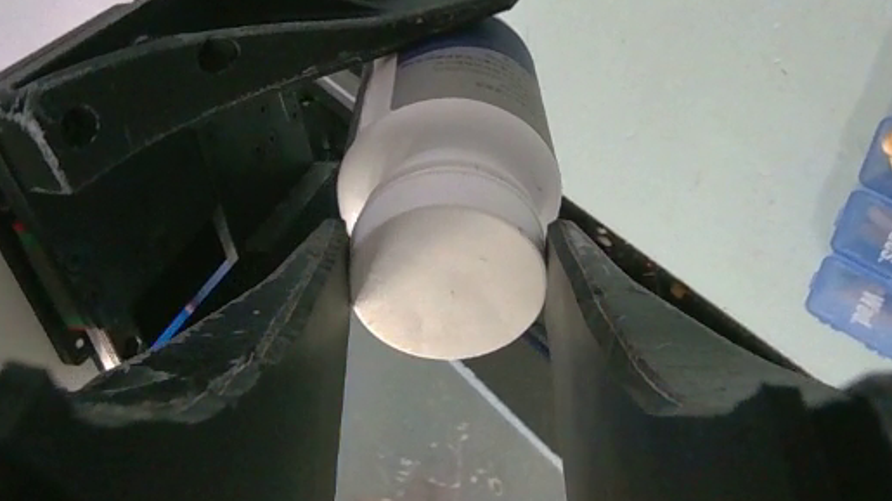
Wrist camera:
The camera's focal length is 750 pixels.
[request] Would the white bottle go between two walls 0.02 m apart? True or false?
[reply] false
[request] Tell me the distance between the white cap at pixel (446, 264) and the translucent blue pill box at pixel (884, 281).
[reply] I get 0.197 m.
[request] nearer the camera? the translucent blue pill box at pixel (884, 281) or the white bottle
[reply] The white bottle sits closer.
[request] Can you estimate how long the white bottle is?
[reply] About 0.073 m.
